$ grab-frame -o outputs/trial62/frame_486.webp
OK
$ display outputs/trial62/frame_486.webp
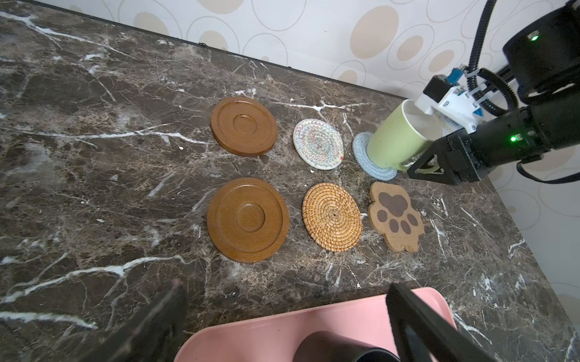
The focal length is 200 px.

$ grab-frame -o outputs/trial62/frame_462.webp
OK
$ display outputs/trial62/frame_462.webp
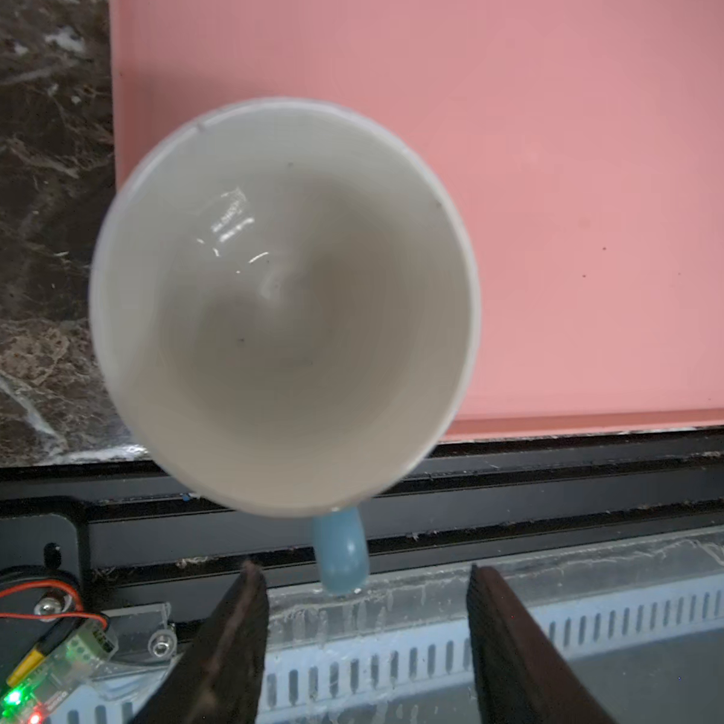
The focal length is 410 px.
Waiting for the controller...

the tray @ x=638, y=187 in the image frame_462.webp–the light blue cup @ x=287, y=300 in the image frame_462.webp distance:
20 cm
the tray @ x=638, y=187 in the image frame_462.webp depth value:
23 cm
